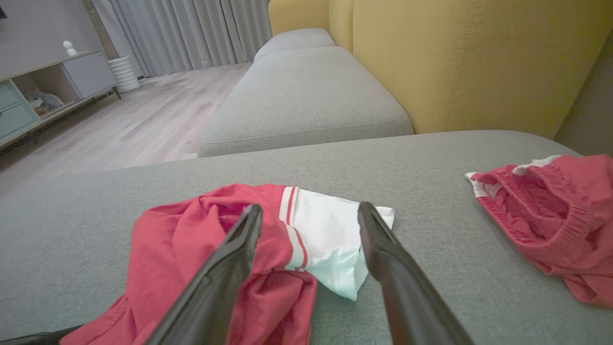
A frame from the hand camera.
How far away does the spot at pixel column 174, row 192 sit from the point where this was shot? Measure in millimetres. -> Roughly 345 millimetres.
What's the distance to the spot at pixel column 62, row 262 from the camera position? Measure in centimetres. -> Roughly 26.4 centimetres.
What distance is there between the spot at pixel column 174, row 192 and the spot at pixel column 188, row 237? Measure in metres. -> Roughly 0.207 metres.
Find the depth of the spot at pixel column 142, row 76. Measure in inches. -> Roughly 133.0 inches.
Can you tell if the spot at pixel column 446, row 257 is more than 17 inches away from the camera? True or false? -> False.
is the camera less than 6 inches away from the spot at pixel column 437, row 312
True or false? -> True.
